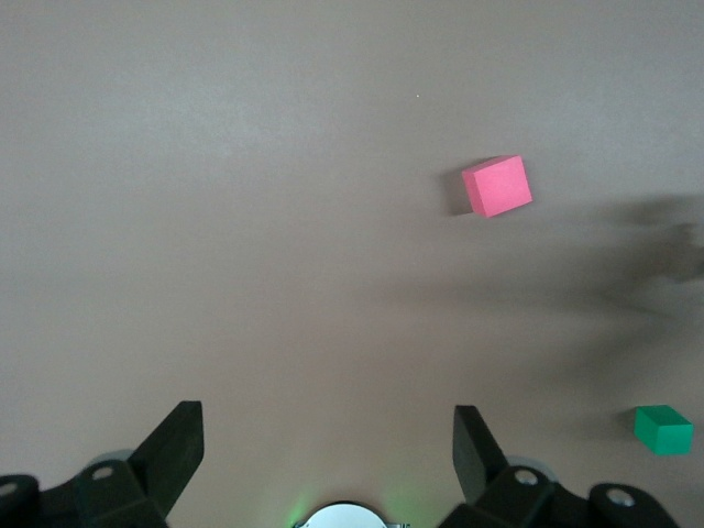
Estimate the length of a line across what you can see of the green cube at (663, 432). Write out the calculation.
Actual size ≈ 7.2 cm
Opposite edges: (663, 405), (663, 454)
Size in pixels = 454 − 405 = 49 px
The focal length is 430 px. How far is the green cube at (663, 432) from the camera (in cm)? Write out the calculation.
Depth = focal length × actual size ÷ size in pixels = 430 × 7.2 ÷ 49 = 63.2 cm
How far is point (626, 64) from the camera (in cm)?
53.7
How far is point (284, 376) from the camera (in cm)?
64.5
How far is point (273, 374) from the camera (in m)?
0.644
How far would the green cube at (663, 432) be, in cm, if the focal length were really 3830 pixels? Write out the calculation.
Depth = focal length × actual size ÷ size in pixels = 3830 × 7.2 ÷ 49 = 562.8 cm
